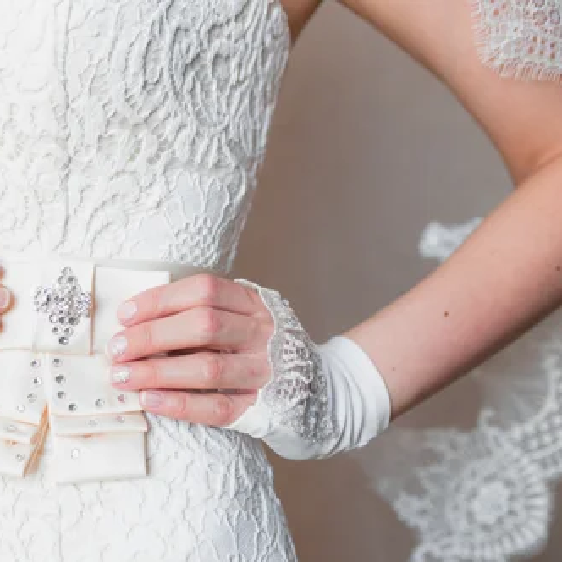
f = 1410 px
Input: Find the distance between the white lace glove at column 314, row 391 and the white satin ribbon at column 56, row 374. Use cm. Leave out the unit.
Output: 14
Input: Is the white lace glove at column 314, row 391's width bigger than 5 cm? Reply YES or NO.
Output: YES.
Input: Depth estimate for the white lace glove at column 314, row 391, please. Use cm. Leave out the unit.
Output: 74
